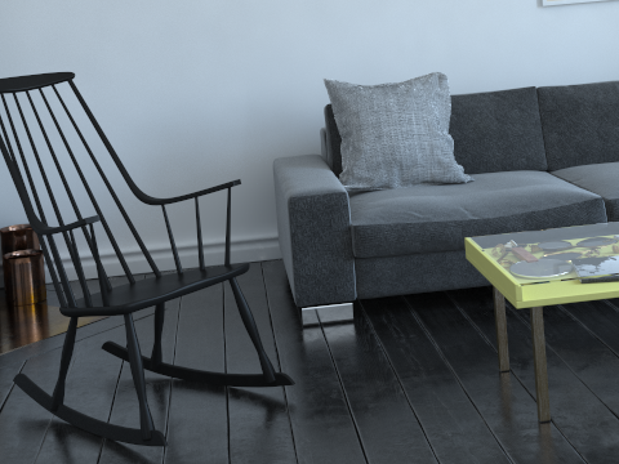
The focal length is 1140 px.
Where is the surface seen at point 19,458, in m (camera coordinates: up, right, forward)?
(-0.60, -0.78, 3.30)

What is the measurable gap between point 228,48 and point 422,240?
59.8 inches

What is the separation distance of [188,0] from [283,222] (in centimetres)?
120

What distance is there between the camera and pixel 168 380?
3813 millimetres

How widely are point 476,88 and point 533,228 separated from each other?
1.27 m

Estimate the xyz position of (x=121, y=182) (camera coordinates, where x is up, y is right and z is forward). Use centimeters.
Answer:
(23, -85, 524)

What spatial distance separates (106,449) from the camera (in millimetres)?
3300

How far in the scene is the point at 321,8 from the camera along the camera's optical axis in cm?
516

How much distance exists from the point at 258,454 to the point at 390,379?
612mm

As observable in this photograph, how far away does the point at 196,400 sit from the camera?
361cm

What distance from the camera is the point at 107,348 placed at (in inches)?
156

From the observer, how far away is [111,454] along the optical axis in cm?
326

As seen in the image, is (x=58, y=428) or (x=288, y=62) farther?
(x=288, y=62)

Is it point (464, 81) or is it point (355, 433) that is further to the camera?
point (464, 81)

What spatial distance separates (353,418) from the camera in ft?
11.0

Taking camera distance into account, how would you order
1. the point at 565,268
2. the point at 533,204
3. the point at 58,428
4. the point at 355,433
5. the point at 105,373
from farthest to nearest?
the point at 565,268 → the point at 533,204 → the point at 105,373 → the point at 58,428 → the point at 355,433

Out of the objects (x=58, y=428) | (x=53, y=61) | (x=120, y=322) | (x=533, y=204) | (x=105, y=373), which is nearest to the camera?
(x=58, y=428)

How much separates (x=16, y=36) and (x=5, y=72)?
6.6 inches

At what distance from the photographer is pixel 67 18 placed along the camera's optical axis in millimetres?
5075

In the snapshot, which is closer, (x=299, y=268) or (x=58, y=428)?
(x=58, y=428)

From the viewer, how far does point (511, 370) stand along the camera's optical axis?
3.61 m

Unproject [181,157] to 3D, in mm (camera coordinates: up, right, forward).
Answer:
(339, -585, 5242)

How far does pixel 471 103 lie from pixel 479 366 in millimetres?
1595
